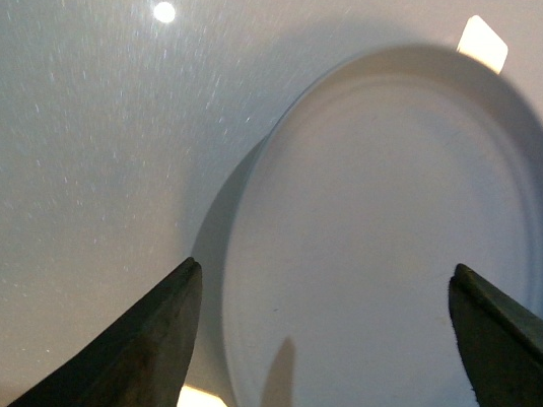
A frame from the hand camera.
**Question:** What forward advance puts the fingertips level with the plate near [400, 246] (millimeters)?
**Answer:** 71 mm

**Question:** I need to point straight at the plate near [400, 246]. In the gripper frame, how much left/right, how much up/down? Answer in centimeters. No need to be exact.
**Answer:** right 4 cm, down 5 cm

